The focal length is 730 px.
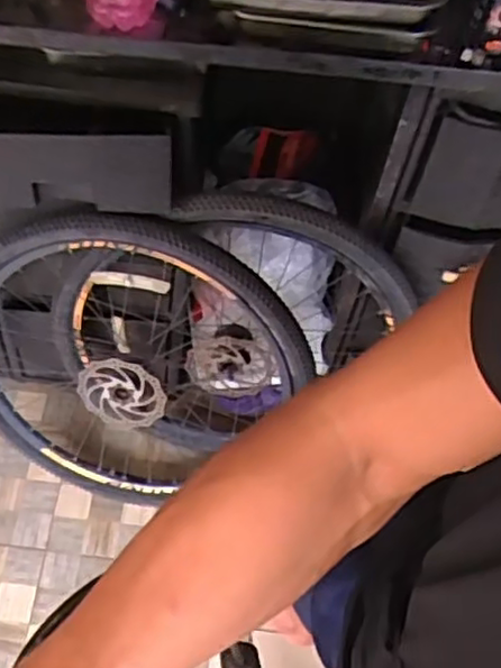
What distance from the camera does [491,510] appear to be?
0.360m

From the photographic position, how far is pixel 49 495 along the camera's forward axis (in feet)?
4.760

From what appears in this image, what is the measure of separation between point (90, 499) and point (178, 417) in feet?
0.780

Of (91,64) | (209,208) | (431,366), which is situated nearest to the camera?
(431,366)

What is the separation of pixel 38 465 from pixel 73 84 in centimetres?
76.5

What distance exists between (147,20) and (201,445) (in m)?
0.866

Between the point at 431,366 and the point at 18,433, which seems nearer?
the point at 431,366

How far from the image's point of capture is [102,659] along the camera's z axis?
0.344 meters

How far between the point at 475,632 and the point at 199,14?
787 millimetres

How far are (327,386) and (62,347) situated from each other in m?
1.014

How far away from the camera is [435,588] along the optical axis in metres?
0.400

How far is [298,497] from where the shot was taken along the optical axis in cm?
34.6

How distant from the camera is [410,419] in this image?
32.5cm

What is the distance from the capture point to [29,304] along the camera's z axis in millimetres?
1313

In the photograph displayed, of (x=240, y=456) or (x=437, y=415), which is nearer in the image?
(x=437, y=415)

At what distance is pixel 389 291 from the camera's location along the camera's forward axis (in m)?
1.157

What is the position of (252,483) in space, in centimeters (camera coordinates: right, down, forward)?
(0.0, 7.0, 34.5)

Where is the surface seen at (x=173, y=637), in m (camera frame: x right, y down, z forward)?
(-0.037, 0.145, 0.349)

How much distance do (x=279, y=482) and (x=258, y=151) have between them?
1301 mm

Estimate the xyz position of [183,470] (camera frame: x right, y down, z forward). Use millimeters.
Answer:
(-140, 283, 1510)

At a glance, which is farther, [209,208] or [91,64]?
[209,208]

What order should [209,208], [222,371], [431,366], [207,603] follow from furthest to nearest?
[222,371], [209,208], [207,603], [431,366]

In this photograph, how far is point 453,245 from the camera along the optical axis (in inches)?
43.21
